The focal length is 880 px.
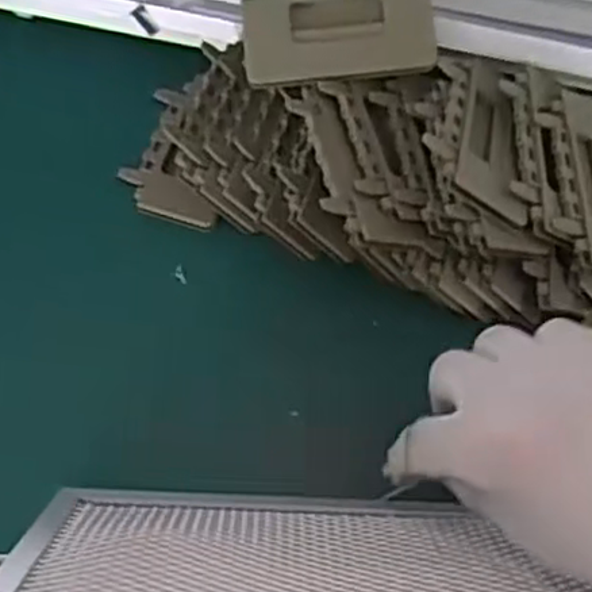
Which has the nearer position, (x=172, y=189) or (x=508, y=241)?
(x=508, y=241)

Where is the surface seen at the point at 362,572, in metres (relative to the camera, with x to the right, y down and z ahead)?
(0.027, 0.110, 0.342)

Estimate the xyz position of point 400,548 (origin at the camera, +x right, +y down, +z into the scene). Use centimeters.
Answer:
(4.4, 10.5, 35.9)

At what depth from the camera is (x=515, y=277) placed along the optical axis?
1.402 feet

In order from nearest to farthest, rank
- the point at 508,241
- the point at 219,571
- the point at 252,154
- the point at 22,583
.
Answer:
the point at 22,583
the point at 219,571
the point at 508,241
the point at 252,154

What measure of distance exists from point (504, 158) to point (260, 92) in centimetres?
12.9

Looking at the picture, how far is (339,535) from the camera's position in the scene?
1.216 ft

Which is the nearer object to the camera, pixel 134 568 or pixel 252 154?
pixel 134 568

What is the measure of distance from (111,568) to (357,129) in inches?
8.63

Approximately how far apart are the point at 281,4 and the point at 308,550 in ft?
0.802

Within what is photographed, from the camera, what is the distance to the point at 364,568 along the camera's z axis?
1.131 feet

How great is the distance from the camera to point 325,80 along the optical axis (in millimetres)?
415

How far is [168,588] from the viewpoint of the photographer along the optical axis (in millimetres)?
322

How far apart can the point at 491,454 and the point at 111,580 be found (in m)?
0.146

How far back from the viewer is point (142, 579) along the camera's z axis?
12.78 inches

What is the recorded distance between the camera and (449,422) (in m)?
0.325

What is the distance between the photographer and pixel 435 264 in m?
0.422

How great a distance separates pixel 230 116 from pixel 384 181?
3.71 inches

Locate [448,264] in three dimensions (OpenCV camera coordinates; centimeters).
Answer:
(7.2, -1.5, 42.2)

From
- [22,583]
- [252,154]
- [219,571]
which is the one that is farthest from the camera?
[252,154]

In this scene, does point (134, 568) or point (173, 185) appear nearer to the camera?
point (134, 568)

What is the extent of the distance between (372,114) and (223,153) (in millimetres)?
76

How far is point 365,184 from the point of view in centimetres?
39.7
